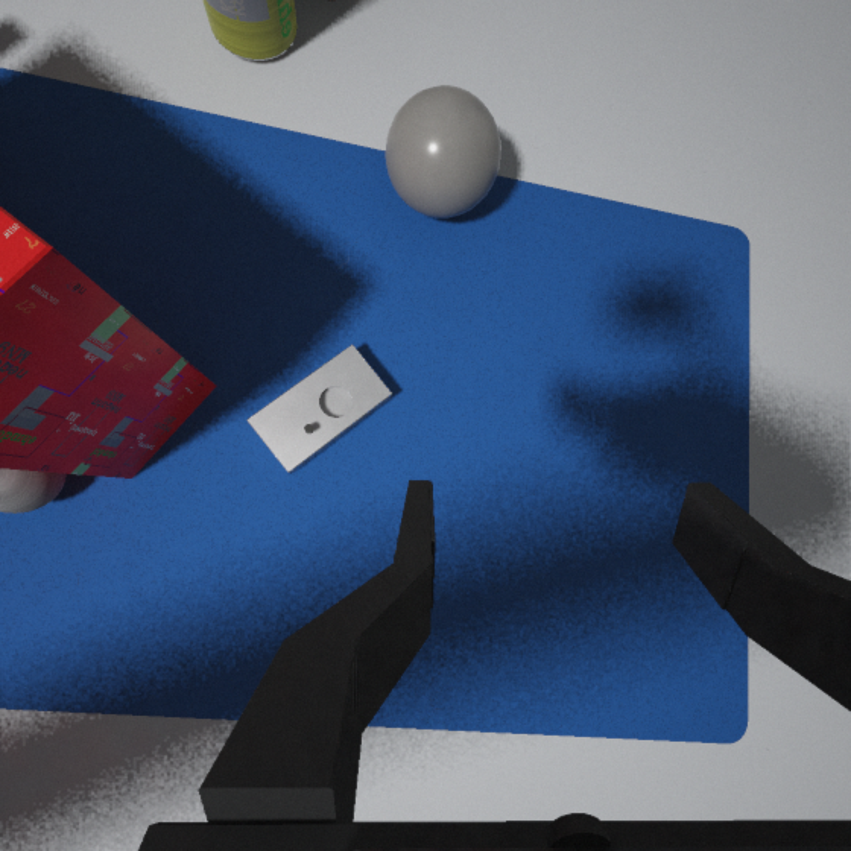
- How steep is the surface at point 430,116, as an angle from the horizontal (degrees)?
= 23
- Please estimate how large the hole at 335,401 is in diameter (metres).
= 0.02
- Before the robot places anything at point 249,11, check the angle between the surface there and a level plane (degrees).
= 90
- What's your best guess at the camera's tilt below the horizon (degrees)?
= 78
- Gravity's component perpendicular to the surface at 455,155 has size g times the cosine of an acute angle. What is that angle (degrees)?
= 37
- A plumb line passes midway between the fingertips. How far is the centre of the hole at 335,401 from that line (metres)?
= 0.08
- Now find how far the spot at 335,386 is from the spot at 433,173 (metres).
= 0.13
